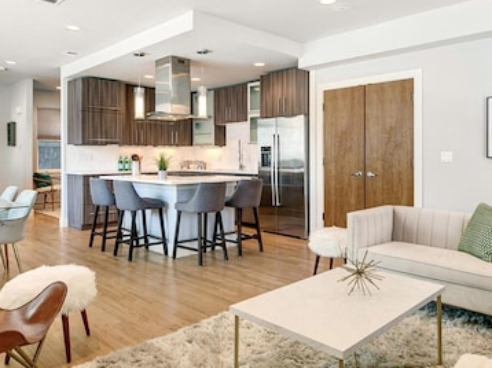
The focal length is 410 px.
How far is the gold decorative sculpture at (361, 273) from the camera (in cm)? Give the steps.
Edges: (340, 282), (375, 259)
Physical span ≈ 24.0 cm
Span in the image = √((375 - 340)² + (282 - 259)²) = 42 px
Distance = focal length × physical span / span in the image = 410 × 24.0 / 42 = 234.3 cm
